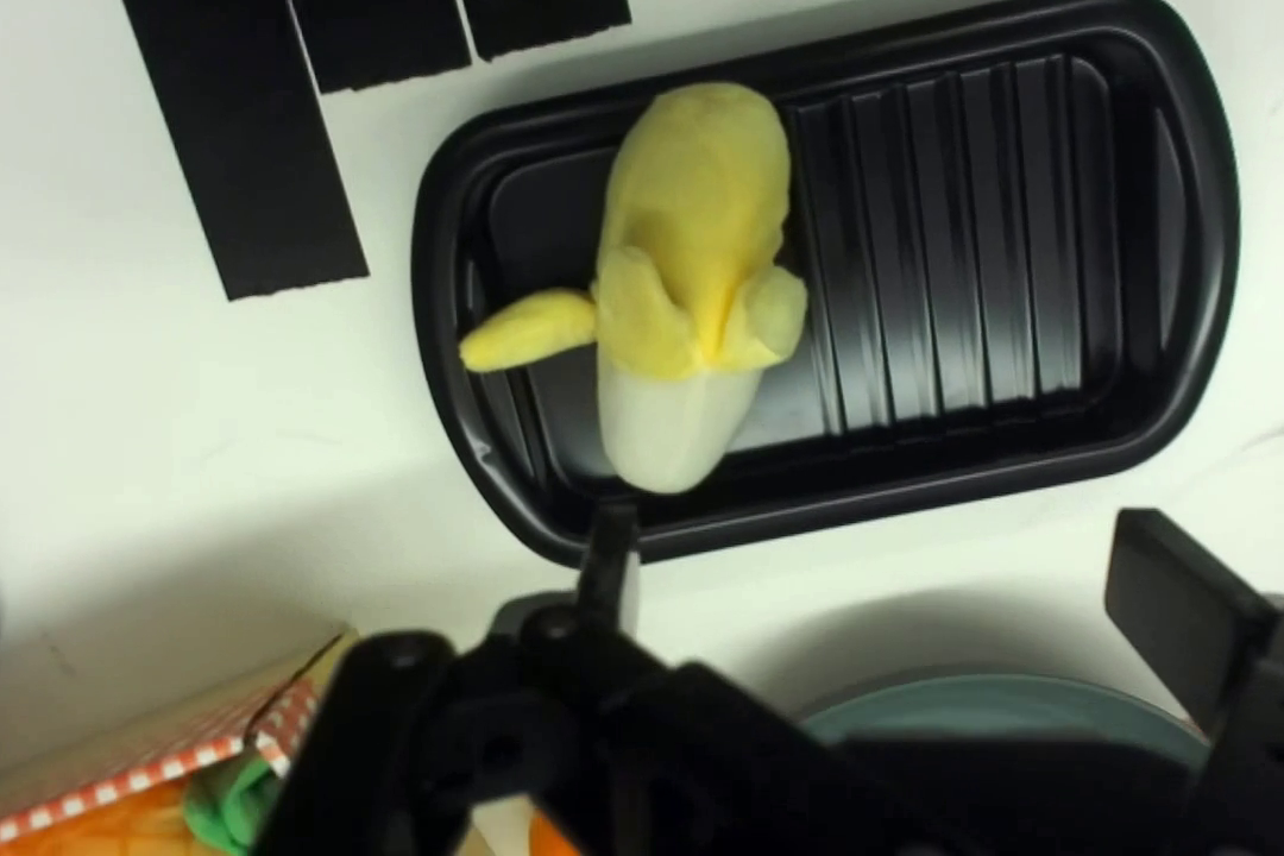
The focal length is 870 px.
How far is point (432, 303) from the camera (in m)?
0.271
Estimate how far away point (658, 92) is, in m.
0.255
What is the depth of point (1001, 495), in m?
0.296
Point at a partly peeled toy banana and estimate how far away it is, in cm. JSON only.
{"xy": [694, 227], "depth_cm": 22.9}
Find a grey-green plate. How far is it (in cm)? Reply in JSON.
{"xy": [993, 700], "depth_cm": 33.8}
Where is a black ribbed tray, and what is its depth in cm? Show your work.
Location: (920, 496)
Endpoints: (785, 48), (879, 517)
Size in pixels = √((879 - 785)² + (517 - 48)²) = 478 px
Physical size ≈ 15.1 cm
Distance = focal length × physical size / size in pixels = 870 × 15.1 / 478 = 27.5 cm
